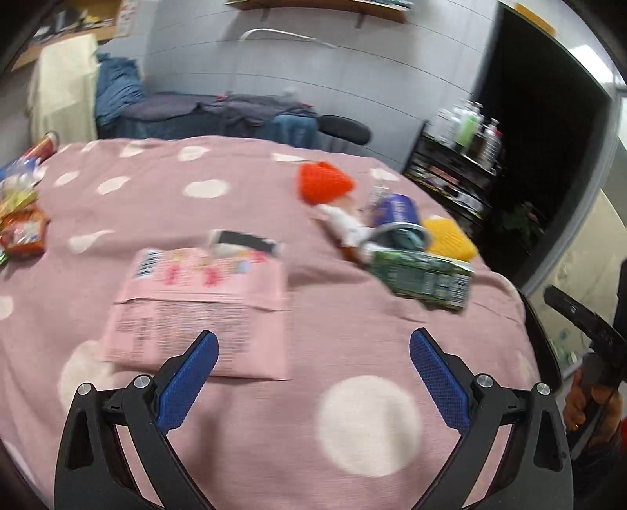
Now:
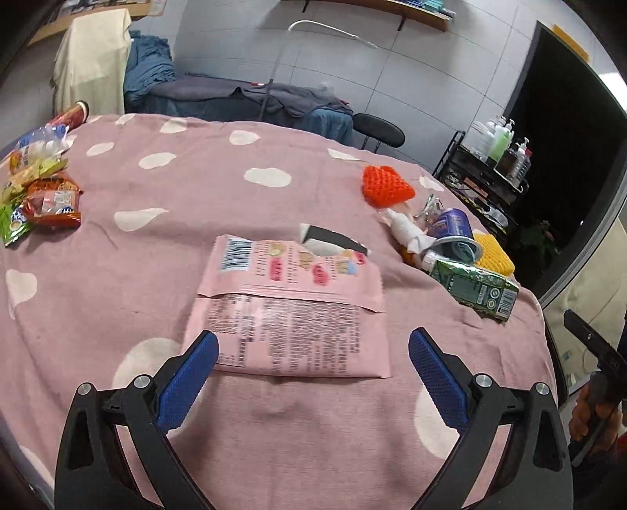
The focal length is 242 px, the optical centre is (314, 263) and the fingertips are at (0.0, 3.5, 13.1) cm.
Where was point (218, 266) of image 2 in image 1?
[131, 276]
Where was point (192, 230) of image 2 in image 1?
[125, 247]
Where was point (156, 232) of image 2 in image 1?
[99, 252]
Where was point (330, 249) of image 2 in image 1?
[233, 251]
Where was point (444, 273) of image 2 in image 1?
[384, 264]
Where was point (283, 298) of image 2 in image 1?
[174, 300]
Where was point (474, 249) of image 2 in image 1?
[421, 235]
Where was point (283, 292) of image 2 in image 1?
[175, 295]
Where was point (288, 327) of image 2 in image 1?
[175, 326]
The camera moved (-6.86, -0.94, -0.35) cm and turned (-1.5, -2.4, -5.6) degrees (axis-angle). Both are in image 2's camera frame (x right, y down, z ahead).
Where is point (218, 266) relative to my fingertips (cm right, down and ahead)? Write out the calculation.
In image 1: (131, 276)
Lens distortion: too large to triangulate
Depth by eye ≈ 15.7 cm
Right of the camera ≈ -6.6 cm
Down from the camera ≈ 0.2 cm
From the fingertips = (right, down, depth) - fingertips = (-6.6, 0.2, 15.7) - (0.0, 3.5, 13.1) = (-6.6, -3.3, 2.6) cm
Between the fingers? no
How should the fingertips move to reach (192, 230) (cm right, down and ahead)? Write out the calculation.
In image 1: (125, 247)
Lens distortion: too large to triangulate
Depth by eye ≈ 19.1 cm
Right of the camera ≈ -10.6 cm
Down from the camera ≈ -2.9 cm
From the fingertips = (right, down, depth) - fingertips = (-10.6, -2.9, 19.1) - (0.0, 3.5, 13.1) = (-10.6, -6.4, 6.0) cm
Between the fingers? no
